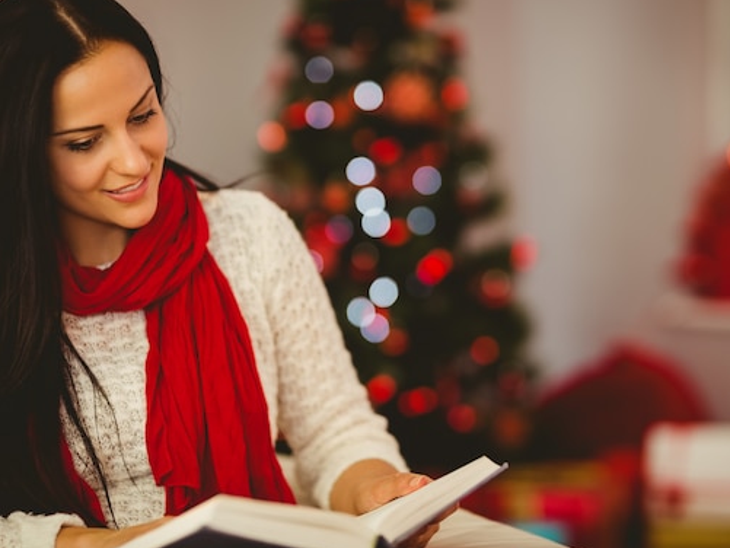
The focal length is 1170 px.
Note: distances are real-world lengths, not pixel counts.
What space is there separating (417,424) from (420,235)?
52 centimetres

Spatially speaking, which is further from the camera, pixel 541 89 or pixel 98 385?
pixel 541 89

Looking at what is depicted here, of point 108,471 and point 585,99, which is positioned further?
point 585,99

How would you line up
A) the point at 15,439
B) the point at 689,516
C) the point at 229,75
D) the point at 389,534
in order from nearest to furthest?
1. the point at 389,534
2. the point at 15,439
3. the point at 689,516
4. the point at 229,75

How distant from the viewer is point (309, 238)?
2986 mm

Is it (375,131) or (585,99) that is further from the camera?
(585,99)

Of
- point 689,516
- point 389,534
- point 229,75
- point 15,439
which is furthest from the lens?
point 229,75

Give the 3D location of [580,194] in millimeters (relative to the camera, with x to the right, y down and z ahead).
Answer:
(698, -257, 3799)

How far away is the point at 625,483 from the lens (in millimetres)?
3000

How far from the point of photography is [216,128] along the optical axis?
340cm

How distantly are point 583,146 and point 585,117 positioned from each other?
0.31ft

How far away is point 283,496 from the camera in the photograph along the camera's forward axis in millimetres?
1410

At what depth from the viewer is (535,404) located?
140 inches

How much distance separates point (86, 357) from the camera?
4.52 ft

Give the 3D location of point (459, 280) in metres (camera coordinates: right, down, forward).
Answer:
(0.25, 0.02, 3.14)

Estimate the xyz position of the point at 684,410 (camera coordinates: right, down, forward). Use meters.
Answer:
(0.89, 0.38, 3.28)

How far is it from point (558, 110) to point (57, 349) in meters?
2.77

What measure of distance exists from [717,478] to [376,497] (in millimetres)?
1726

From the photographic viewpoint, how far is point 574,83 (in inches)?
149

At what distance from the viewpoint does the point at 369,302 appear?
3.01 m

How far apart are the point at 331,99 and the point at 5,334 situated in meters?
1.82

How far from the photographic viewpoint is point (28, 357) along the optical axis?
4.22ft

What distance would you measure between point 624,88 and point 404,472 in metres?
2.62
